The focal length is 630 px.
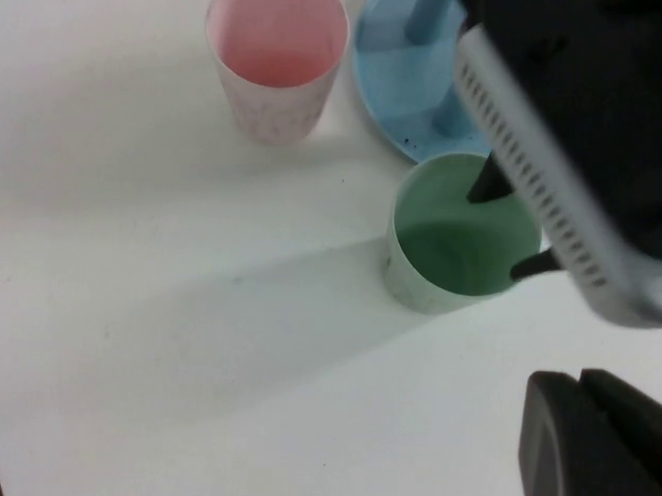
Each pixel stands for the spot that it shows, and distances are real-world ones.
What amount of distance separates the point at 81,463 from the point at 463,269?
25.1 cm

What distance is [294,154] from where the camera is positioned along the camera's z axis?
0.423 m

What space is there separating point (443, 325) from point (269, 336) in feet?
0.351

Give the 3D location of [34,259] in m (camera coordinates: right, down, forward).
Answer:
(-0.180, 0.007, 0.388)

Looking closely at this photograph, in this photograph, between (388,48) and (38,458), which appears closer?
(38,458)

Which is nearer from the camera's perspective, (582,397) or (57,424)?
(582,397)

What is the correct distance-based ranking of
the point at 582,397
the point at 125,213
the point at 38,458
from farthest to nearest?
the point at 125,213 > the point at 38,458 > the point at 582,397

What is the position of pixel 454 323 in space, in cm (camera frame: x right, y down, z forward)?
(7.7, 4.7, 39.4)

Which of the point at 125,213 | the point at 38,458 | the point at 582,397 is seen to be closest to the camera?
the point at 582,397

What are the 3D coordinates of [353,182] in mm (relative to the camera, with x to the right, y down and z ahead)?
(15, -43, 420)

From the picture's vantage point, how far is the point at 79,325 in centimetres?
37.7

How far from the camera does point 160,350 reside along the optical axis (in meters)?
0.375

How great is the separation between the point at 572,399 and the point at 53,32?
444 millimetres

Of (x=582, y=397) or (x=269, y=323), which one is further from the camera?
(x=269, y=323)

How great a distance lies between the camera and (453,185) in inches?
14.04

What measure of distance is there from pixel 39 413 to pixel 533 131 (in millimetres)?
329

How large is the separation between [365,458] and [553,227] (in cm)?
26.1

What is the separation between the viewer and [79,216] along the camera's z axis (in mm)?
399

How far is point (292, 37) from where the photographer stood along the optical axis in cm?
39.5

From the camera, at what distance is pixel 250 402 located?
36.9 cm

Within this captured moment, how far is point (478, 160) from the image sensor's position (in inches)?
13.15

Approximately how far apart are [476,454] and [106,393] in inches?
8.50

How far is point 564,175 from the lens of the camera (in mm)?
127
